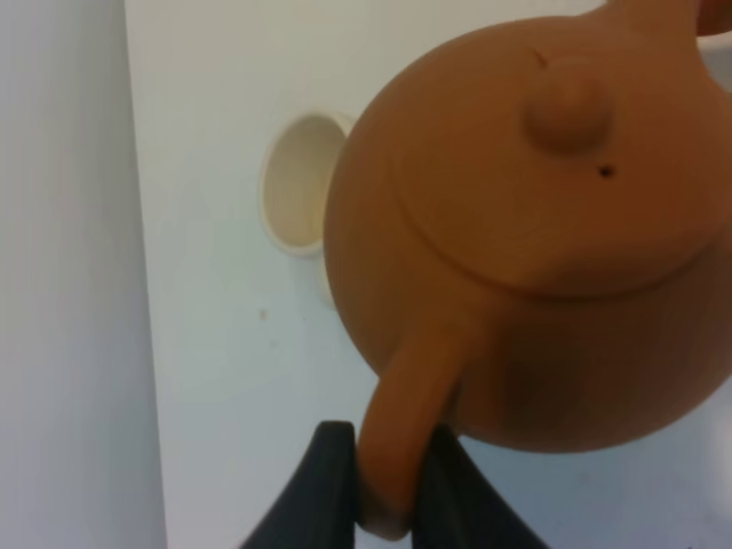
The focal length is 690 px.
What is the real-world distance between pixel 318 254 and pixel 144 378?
0.709 feet

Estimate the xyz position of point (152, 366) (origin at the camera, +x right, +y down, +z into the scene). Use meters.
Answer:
(-0.133, 0.053, 0.423)

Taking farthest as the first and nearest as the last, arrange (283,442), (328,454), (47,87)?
(47,87), (283,442), (328,454)

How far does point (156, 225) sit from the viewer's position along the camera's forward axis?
39.5cm

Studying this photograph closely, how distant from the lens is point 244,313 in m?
0.334

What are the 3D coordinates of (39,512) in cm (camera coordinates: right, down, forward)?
(-17.7, 12.4, 37.3)

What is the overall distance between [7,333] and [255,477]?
0.553 ft

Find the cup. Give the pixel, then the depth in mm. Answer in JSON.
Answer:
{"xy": [300, 184], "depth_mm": 274}

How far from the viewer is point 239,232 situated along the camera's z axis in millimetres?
341

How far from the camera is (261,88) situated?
335 mm

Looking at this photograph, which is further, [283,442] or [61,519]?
[61,519]

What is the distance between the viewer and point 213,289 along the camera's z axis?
1.158 ft

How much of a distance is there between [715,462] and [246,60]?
0.885ft

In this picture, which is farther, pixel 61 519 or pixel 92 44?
pixel 92 44

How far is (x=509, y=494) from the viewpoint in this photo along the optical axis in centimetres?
23.1

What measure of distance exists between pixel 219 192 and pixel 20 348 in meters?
0.144

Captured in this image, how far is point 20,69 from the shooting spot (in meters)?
0.415

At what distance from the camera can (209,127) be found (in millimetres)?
363
